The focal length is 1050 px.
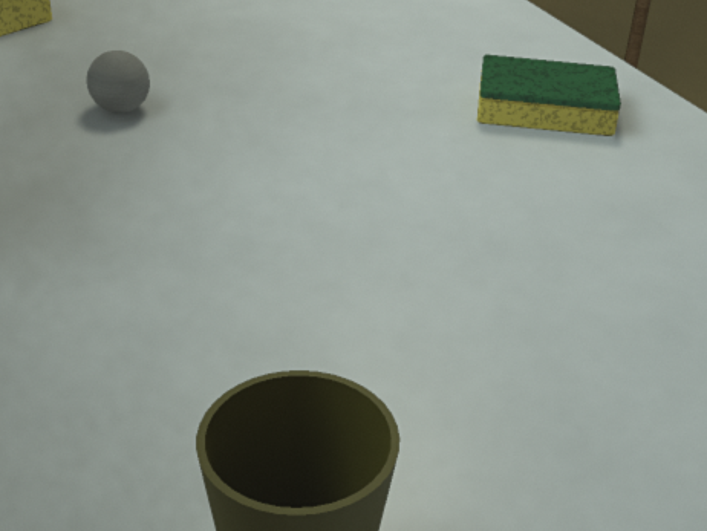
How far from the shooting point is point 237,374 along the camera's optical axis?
0.526 meters

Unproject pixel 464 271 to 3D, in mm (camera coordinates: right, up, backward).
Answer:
(64, -4, -605)

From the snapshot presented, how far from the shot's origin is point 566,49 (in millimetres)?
870

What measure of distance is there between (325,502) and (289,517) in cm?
8.2

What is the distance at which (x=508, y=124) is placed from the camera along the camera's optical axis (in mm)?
751

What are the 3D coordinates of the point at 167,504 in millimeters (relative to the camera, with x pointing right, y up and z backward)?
(-80, -103, -455)

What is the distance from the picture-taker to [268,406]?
15.51 inches

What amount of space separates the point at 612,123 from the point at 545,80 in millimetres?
59

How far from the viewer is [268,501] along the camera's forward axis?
41.5 cm

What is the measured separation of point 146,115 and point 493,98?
0.804 ft

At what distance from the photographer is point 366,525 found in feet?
1.174

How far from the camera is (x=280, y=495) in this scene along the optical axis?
416mm

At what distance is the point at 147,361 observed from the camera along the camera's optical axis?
531mm

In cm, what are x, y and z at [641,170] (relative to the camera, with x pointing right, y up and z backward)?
(19.6, 6.5, -70.9)

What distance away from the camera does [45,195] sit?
0.656 meters
